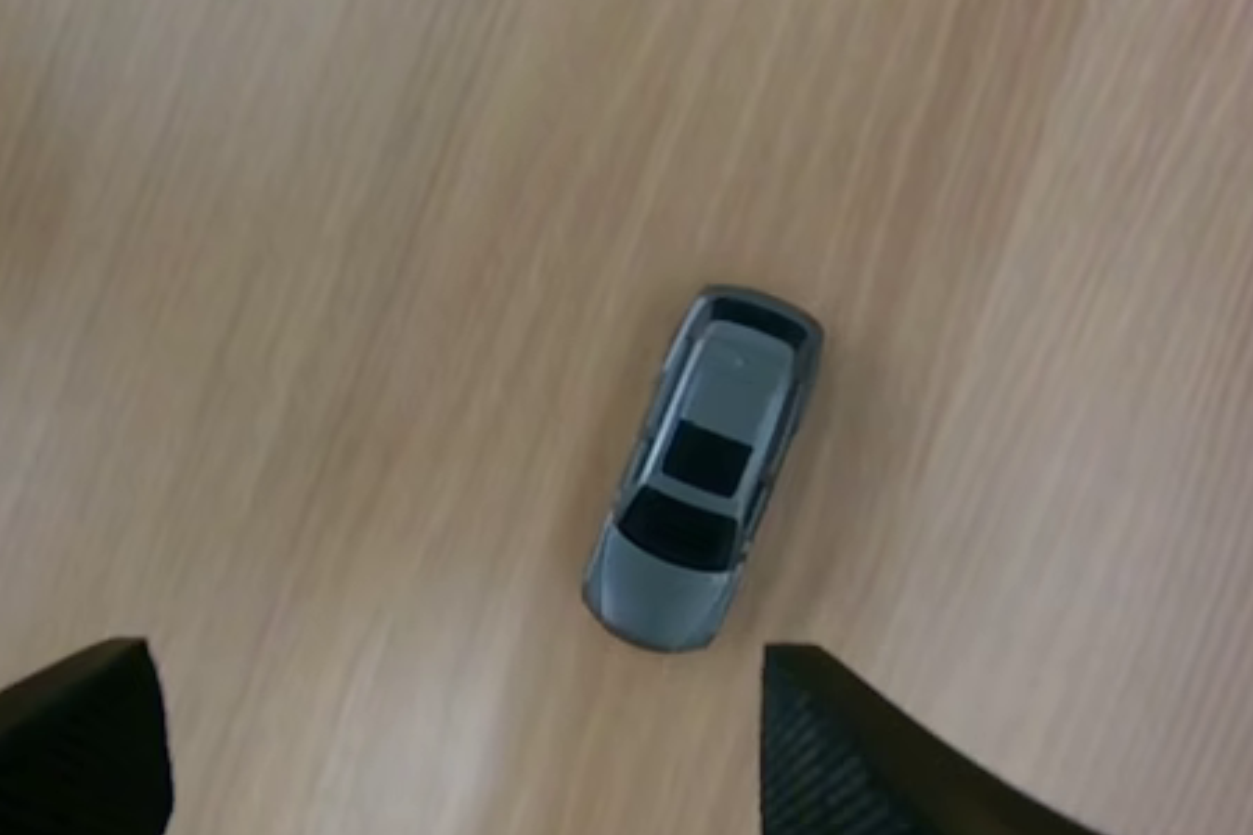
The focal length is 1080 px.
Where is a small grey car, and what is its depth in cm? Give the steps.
Position in the image: (708, 471)
Edge pixels: (636, 644), (768, 295)
Size in pixels = √((768 − 636)² + (644 − 295)²) = 373 px
Actual size ≈ 6.9 cm
Distance from the camera = focal length × actual size / size in pixels = 1080 × 6.9 / 373 = 20.0 cm
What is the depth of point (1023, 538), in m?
0.210
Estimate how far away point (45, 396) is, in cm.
21.6
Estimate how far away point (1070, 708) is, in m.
0.209
